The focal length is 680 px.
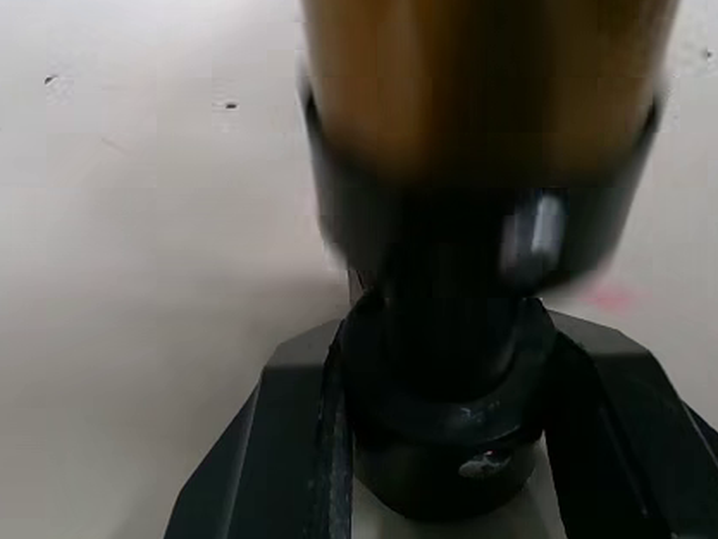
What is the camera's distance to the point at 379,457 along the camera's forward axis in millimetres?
82

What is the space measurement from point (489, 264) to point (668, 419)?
0.97 inches

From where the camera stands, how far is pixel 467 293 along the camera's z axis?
6.6cm

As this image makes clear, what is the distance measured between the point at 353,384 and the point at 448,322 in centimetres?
1.6

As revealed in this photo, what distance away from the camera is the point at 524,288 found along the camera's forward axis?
0.219ft

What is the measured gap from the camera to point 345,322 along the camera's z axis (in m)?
0.086

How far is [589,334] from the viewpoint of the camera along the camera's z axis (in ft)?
0.258

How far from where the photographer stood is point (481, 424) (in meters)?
0.077

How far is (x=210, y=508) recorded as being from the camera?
63 millimetres

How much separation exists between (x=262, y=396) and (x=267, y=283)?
0.143ft

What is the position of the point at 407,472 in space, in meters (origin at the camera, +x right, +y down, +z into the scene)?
(0.006, 0.024, 0.081)

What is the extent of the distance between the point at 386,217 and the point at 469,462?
0.034 metres

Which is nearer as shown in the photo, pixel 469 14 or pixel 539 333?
pixel 469 14

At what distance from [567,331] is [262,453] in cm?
3.9

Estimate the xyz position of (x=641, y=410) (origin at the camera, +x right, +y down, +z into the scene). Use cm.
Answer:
(2.9, 1.4, 6.8)

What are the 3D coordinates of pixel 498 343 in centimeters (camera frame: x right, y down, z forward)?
(1.5, 0.8, 7.3)

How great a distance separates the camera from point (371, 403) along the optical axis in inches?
3.07

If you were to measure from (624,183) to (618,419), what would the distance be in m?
0.023

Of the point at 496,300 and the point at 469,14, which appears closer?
the point at 469,14

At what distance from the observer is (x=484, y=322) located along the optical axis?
70 mm
